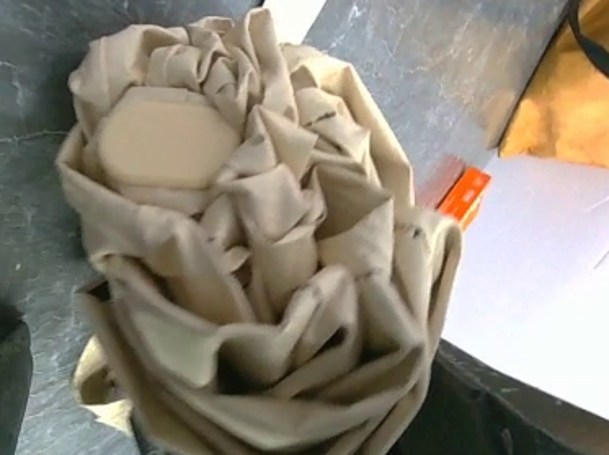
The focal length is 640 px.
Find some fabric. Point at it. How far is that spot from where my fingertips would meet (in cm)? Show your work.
Where the fingertips would meet: pixel (206, 339), depth ≈ 14.9 cm
Fabric: pixel (268, 313), depth ≈ 9.9 cm
Forward = object depth − fingertip depth = 9.9 − 14.9 = -5.0 cm
Right of the fingertips ≈ 1.0 cm
Down from the fingertips ≈ -1.0 cm
Total distance = √(forward² + right² + down²) = √((-5.0)² + 1.0² + (-1.0)²) = 5.2 cm
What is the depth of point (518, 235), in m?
0.76
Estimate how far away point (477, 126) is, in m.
0.53
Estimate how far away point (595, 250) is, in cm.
73.3
